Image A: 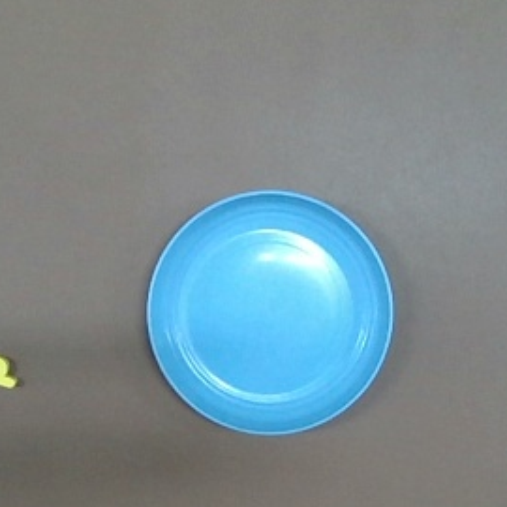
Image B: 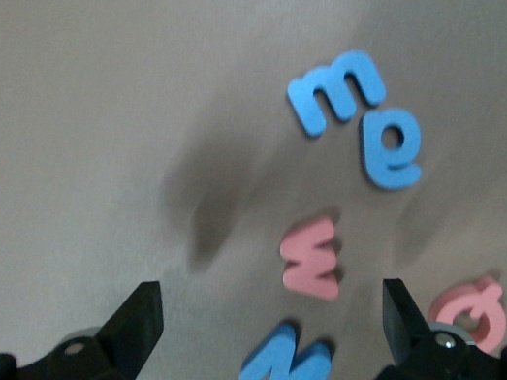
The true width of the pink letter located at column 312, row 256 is 2.4 cm.
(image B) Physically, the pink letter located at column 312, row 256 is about 3.4 cm in length.
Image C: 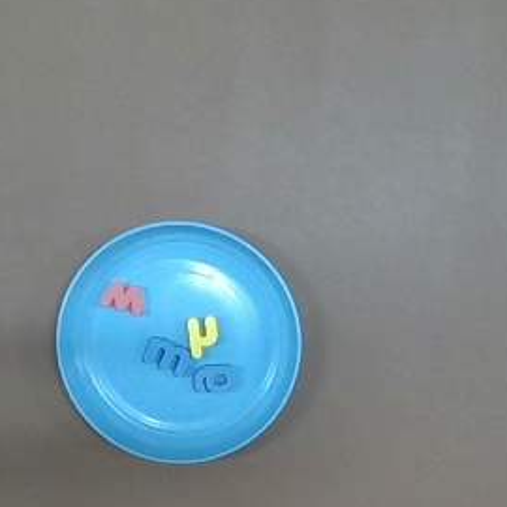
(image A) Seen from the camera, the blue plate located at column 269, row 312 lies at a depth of 60.5 cm.
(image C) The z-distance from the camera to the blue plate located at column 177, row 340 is 60.7 cm.
